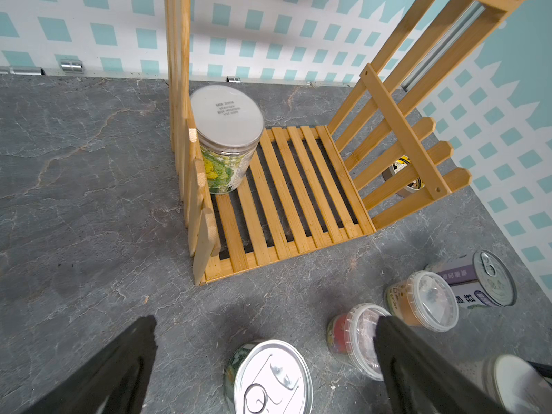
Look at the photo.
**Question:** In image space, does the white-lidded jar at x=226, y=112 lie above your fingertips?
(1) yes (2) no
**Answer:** 1

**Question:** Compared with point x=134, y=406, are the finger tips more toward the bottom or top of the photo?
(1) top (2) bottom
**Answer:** 1

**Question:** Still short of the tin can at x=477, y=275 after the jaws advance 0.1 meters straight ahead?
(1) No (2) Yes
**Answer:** 2

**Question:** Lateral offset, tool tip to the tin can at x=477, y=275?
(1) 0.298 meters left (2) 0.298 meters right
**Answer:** 2

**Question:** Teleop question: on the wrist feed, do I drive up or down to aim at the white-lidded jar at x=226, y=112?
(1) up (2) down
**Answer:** 1

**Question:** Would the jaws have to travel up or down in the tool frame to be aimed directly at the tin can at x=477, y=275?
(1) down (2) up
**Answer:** 1

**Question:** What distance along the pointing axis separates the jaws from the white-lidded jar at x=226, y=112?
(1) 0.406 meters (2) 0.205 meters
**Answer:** 2

